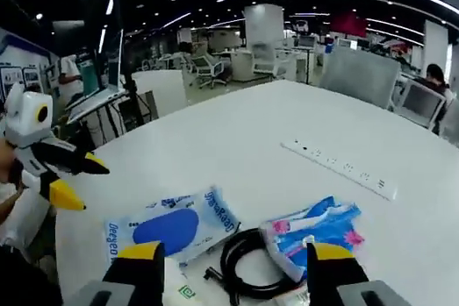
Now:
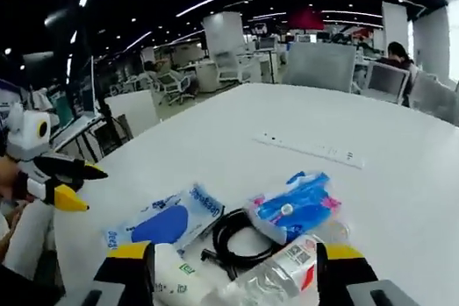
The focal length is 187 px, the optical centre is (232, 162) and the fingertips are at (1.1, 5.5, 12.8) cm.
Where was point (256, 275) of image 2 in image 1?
out of view
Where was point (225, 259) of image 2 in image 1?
[231, 283]
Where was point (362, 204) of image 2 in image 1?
[385, 244]
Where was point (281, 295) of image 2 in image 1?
out of view
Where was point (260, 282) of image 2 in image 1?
out of view
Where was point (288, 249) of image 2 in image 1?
[301, 292]
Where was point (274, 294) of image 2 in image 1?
out of view
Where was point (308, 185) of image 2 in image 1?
[337, 218]
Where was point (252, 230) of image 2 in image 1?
[265, 254]
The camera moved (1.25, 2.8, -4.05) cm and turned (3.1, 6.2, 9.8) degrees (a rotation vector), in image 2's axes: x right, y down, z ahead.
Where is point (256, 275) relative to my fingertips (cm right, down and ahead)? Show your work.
Match in image 1: out of view, so can't triangulate
Depth ~ 17.1 cm
Right of the camera ~ 2.6 cm
Down from the camera ~ 12.1 cm
Offset = (right, down, depth) - fingertips = (2.6, 12.1, 17.1) - (1.1, 5.5, 12.8) = (1.5, 6.6, 4.3) cm
Would the fingertips close on that exact spot? no
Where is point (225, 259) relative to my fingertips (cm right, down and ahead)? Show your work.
Match in image 1: (231, 283)
Lens distortion: too large to triangulate
Depth ~ 22.3 cm
Right of the camera ~ -0.9 cm
Down from the camera ~ 12.8 cm
Offset = (right, down, depth) - fingertips = (-0.9, 12.8, 22.3) - (1.1, 5.5, 12.8) = (-2.0, 7.3, 9.5) cm
Would the fingertips close on that exact spot? no
